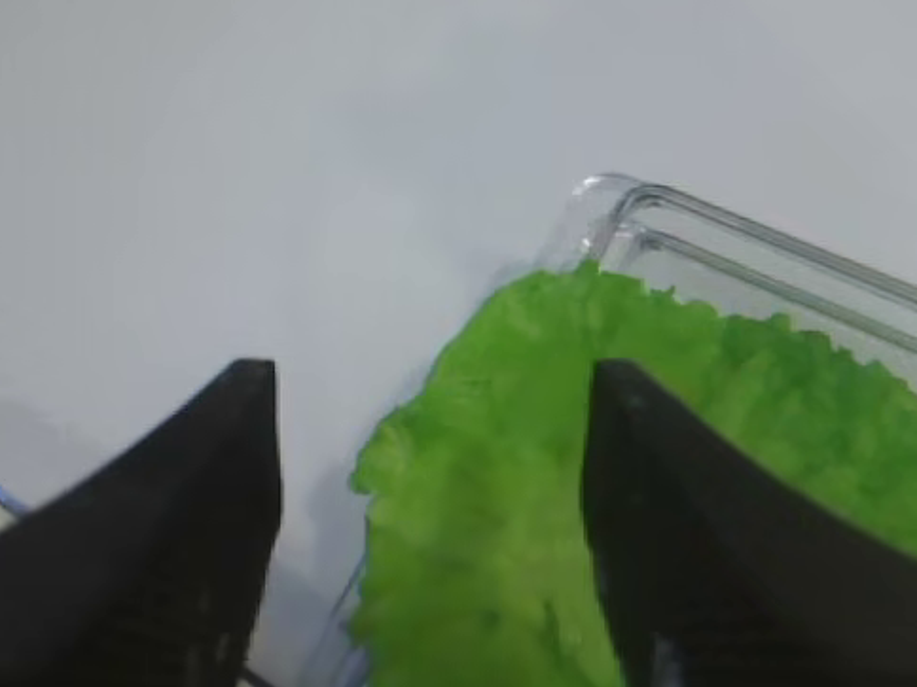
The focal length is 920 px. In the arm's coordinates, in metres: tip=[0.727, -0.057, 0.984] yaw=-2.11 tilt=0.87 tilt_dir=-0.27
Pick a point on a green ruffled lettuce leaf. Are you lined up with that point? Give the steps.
Green ruffled lettuce leaf: pixel (489, 530)
Going straight down, the gripper lands at: (540, 517)
Offset right in the image ≈ -0.010 m
Offset up in the image ≈ -0.003 m
Image right, in the arm's axes = (cos(yaw), sin(yaw)) = (cos(-2.11), sin(-2.11)) = (-0.513, -0.858)
Image up, in the arm's axes = (-sin(yaw), cos(yaw)) = (0.858, -0.513)
Move = offset right × image right + offset up × image up = -0.010 × (-0.513, -0.858) + (-0.003) × (0.858, -0.513) = (0.003, 0.010) m
Target = tip + move = (0.727, -0.057) + (0.003, 0.010) = (0.730, -0.047) m
Length of the move = √(0.003² + 0.010²) = 0.010 m
Lined up (within 0.02 m)? 0.010 < 0.02, so yes
